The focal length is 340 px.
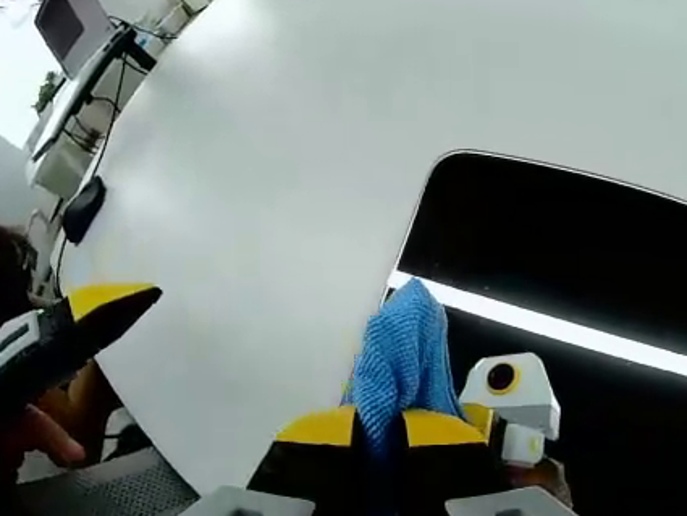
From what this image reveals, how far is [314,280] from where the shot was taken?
0.17 m

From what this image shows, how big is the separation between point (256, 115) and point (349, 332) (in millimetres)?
196

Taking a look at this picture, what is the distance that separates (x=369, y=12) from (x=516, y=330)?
29.5 cm

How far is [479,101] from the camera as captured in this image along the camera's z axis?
170 mm

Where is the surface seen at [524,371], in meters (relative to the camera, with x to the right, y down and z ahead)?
(0.068, 0.043, 0.111)

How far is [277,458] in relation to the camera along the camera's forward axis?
0.07 m

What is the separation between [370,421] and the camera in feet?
0.30

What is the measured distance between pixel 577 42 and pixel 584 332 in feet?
0.63

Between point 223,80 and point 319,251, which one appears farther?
point 223,80

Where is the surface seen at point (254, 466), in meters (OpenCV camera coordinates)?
(-0.048, 0.110, 0.151)

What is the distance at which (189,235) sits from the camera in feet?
0.78

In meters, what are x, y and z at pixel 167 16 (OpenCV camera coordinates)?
(-2.178, -2.903, 2.944)

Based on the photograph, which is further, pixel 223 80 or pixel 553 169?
pixel 223 80

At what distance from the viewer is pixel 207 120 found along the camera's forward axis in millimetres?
293

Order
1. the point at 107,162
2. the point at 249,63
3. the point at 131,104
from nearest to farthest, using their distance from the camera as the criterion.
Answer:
the point at 249,63, the point at 107,162, the point at 131,104

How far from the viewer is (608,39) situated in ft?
0.47

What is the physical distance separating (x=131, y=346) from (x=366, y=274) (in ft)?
0.67

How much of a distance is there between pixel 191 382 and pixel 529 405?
0.609 ft

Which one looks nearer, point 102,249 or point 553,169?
point 553,169

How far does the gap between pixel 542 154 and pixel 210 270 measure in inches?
8.13

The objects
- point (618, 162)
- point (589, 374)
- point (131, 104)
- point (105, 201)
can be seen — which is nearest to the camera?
point (589, 374)

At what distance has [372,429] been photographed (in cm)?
9.2

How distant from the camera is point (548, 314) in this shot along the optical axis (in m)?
0.12
